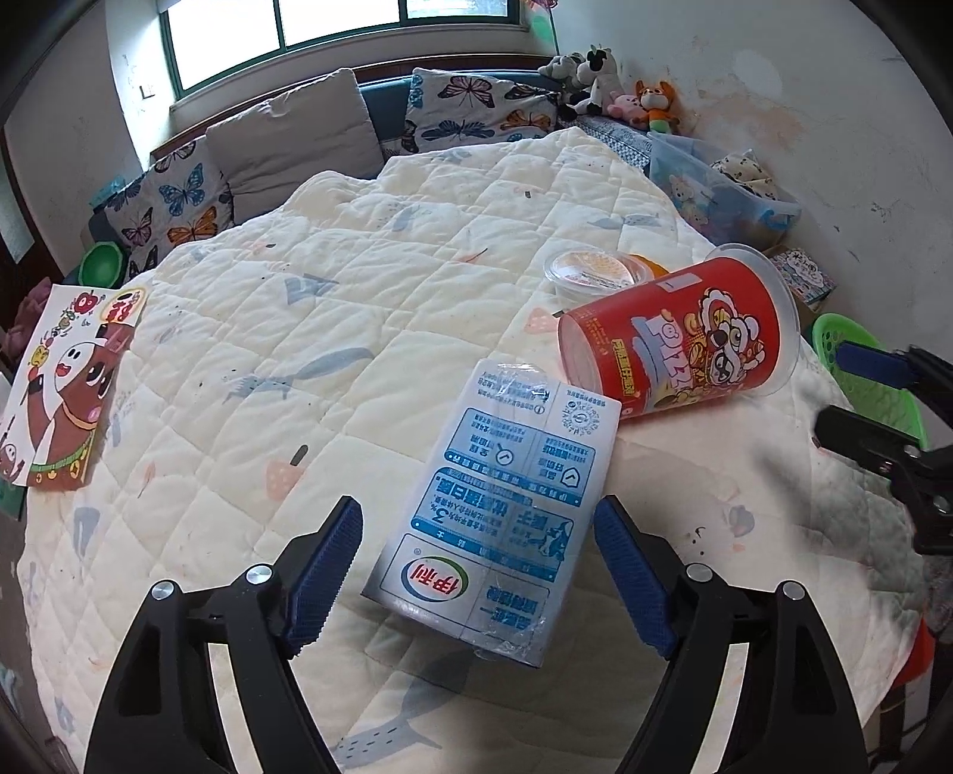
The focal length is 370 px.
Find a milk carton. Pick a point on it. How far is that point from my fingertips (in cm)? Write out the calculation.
Where the fingertips would meet: at (474, 501), depth ≈ 13.1 cm
Milk carton: at (497, 510), depth ≈ 11.9 cm
Ahead = object depth - fingertip depth = 11.9 - 13.1 = -1.2 cm
Right of the fingertips ≈ 0.7 cm
Down from the fingertips ≈ 0.0 cm
Straight-line distance = √(ahead² + right² + down²) = √((-1.2)² + 0.7² + 0.0²) = 1.4 cm
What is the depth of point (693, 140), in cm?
78.4
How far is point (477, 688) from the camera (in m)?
0.118
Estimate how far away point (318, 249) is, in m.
0.282
